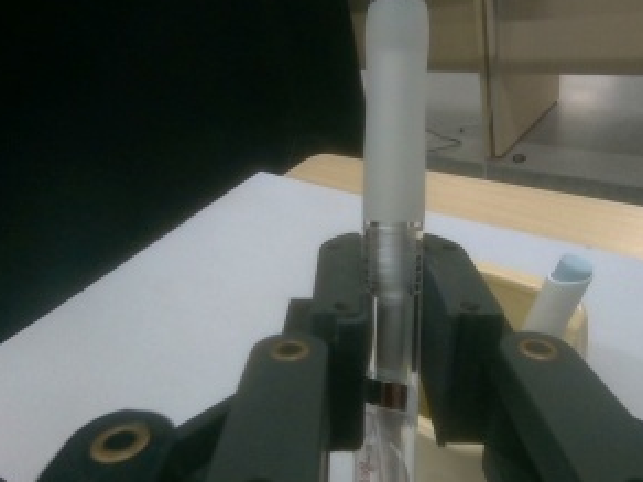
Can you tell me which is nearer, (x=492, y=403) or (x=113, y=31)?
(x=492, y=403)

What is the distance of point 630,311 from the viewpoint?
0.30 metres

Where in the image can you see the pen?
(393, 141)

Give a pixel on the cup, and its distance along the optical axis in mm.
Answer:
(511, 287), 195 mm

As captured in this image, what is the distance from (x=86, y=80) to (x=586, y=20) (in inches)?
52.55

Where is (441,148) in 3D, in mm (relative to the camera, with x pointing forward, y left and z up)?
(1986, -506, 388)

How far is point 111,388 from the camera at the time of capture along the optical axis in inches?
14.29

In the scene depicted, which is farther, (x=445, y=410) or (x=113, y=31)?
(x=113, y=31)

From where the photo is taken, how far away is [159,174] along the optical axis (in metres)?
1.16

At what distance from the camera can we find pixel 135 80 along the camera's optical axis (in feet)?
3.54

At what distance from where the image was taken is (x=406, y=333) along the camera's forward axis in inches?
3.44

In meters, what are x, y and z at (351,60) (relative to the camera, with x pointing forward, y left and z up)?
(1.353, -0.086, 0.513)

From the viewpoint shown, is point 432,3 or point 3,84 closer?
point 3,84

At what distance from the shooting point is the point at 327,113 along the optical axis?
55.14 inches

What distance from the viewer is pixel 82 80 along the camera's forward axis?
3.264 ft

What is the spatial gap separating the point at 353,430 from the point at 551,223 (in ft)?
1.29

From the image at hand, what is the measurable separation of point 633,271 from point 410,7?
1.032 feet

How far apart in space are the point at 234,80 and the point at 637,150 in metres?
1.40

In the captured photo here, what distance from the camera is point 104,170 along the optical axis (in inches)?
41.69
